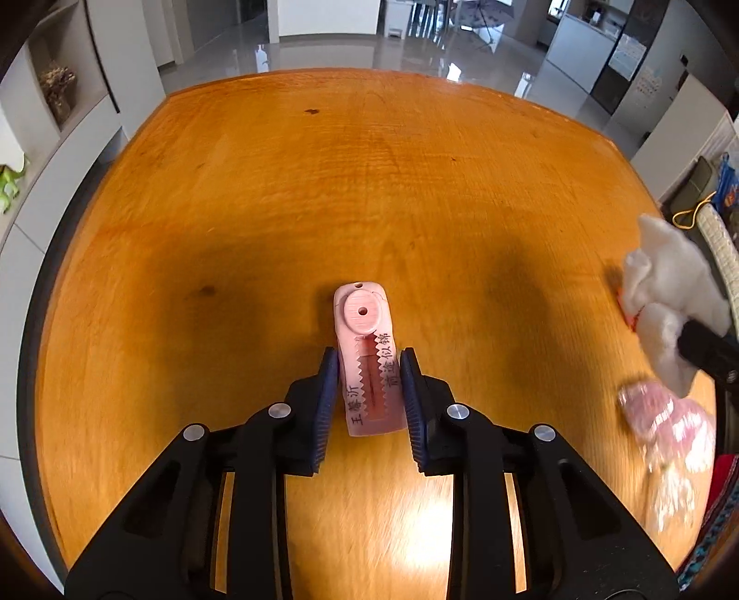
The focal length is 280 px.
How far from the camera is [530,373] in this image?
139mm

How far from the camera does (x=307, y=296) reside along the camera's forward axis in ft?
0.475

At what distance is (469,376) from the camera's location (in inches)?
5.34

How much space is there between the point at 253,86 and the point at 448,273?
30.6 cm

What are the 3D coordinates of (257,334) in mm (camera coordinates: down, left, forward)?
(19, 56, 134)

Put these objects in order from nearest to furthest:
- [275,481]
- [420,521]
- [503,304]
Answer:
[275,481] < [420,521] < [503,304]

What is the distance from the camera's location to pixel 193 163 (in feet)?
0.598

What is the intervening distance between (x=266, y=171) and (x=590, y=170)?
0.357 m

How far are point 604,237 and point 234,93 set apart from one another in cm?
41.3

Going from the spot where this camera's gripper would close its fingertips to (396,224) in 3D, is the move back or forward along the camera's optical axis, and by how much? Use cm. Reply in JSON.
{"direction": "forward", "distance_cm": 3.9}

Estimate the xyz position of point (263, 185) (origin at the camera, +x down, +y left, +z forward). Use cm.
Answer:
(-7.6, 7.3, 17.5)

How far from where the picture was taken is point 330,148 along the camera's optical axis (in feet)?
0.642

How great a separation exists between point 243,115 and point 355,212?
17.2cm

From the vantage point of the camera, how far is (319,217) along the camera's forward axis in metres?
0.167

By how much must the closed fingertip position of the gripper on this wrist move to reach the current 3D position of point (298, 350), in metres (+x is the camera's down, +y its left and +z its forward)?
(-0.009, 0.035, 0.003)

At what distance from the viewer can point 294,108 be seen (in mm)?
221

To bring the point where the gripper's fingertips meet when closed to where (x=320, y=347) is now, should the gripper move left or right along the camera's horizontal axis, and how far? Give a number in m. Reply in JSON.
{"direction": "left", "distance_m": 0.024}

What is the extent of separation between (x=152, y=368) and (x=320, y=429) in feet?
0.372

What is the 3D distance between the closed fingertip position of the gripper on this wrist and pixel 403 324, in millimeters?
30

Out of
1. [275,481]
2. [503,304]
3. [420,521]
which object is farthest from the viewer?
[503,304]

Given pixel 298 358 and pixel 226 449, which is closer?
pixel 226 449

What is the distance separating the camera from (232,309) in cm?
13.7

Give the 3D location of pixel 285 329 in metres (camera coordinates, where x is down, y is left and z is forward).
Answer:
(0.016, 0.042, 0.137)

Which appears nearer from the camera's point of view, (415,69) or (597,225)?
(597,225)

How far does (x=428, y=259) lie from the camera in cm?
16.2

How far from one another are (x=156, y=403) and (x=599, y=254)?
0.331m

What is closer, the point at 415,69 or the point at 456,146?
the point at 456,146
